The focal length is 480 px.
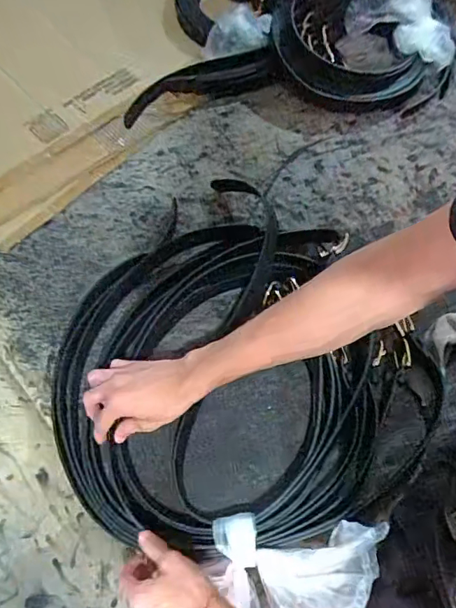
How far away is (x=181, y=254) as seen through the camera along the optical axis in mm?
744

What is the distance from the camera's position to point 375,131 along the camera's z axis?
0.877 metres

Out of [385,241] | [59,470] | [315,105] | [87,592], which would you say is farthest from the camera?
[315,105]

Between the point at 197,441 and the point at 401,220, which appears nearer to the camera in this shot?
the point at 197,441

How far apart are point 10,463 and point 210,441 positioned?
0.266 metres

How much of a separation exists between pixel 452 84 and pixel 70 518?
38.09 inches

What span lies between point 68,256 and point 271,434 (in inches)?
16.32

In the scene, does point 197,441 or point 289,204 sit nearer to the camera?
point 197,441

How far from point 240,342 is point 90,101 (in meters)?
0.648

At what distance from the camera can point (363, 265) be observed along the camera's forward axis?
1.320 ft

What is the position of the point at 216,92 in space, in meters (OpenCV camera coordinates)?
(-0.020, -0.389, 0.919)

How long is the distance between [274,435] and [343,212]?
390mm

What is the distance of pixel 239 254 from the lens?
68.5cm

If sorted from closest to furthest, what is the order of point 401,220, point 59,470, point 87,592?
point 87,592
point 59,470
point 401,220

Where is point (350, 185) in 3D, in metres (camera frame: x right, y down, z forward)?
(0.206, -0.198, 0.819)

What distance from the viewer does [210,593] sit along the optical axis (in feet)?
1.384

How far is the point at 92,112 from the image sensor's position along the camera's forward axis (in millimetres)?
920

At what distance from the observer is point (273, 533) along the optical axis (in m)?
0.519

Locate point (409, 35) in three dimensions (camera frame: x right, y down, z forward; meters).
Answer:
(0.356, -0.523, 0.970)

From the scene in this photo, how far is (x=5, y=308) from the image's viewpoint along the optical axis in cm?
72.3

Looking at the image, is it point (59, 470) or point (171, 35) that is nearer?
point (59, 470)

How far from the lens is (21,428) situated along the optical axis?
0.645 metres

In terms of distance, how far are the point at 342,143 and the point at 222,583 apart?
0.725m
